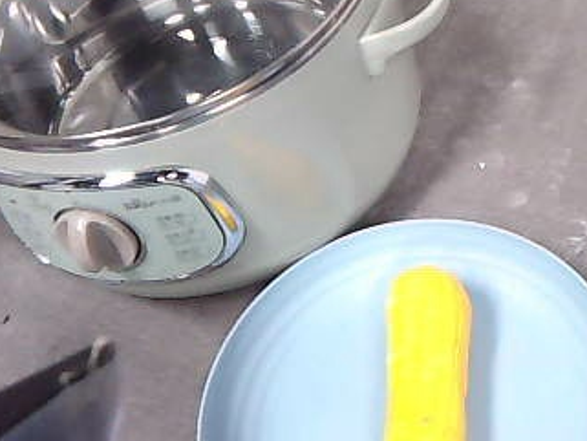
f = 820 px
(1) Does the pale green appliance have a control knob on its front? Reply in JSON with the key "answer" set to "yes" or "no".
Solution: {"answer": "yes"}
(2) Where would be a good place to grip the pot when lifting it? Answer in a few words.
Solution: By its side handles
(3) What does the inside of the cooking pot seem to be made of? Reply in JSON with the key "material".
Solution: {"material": "metal"}
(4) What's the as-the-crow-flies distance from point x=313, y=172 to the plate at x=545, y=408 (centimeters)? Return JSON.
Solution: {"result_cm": 15.7}
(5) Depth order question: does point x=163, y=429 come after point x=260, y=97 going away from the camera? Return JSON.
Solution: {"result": true}
